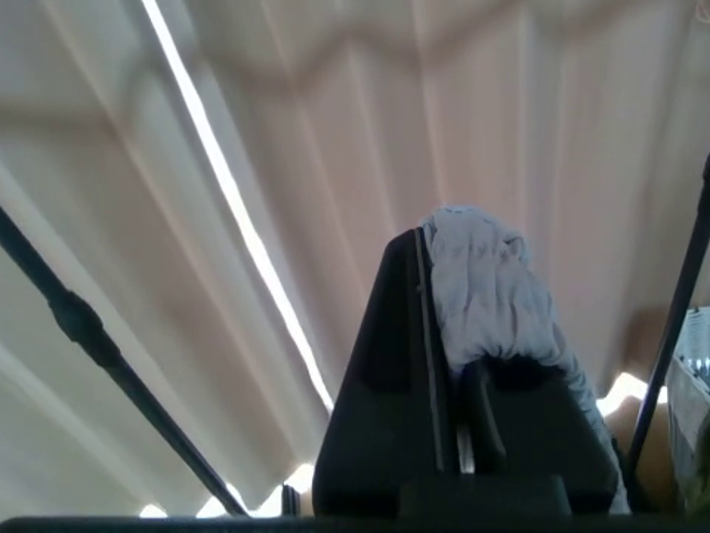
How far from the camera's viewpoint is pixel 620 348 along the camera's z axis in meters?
1.017

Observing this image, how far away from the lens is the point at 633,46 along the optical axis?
605mm

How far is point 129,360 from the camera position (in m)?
0.753

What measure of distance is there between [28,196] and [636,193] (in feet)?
2.773

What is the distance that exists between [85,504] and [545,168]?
3.804 feet

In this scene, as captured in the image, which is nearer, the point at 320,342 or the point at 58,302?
the point at 58,302

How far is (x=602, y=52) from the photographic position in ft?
2.030

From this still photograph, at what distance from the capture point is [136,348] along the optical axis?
74.6 cm

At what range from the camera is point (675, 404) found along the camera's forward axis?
76.8cm

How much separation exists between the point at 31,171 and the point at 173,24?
23.5 cm

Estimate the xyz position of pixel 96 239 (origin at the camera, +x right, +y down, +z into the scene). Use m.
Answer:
(-0.327, -0.035, 0.644)

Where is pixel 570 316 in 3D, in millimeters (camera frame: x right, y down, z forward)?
(435, 99, 950)

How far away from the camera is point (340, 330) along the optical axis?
33.51 inches

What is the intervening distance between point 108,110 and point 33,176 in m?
0.112

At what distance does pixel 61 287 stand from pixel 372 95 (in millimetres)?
383

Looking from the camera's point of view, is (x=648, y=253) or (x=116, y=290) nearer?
(x=116, y=290)

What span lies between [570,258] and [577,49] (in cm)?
37.1

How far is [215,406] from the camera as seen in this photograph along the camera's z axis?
0.905m

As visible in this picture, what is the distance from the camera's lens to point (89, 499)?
1.095 meters

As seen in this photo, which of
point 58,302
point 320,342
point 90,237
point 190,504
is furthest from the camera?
point 190,504

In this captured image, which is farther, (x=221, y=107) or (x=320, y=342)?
(x=320, y=342)

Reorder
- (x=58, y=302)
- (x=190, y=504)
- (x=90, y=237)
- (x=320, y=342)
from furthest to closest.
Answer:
1. (x=190, y=504)
2. (x=320, y=342)
3. (x=90, y=237)
4. (x=58, y=302)

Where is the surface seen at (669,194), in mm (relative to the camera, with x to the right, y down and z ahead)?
(539, -124, 788)
